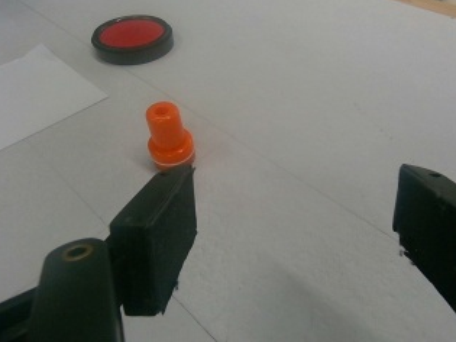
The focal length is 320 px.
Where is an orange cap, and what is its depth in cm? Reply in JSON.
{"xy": [171, 142], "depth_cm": 17.6}
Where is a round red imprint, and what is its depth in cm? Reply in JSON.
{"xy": [132, 34], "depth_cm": 27.8}
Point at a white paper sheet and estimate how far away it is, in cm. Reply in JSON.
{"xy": [19, 97], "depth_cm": 23.4}
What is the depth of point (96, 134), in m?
0.210
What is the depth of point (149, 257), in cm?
6.8
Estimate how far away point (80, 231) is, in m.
0.162
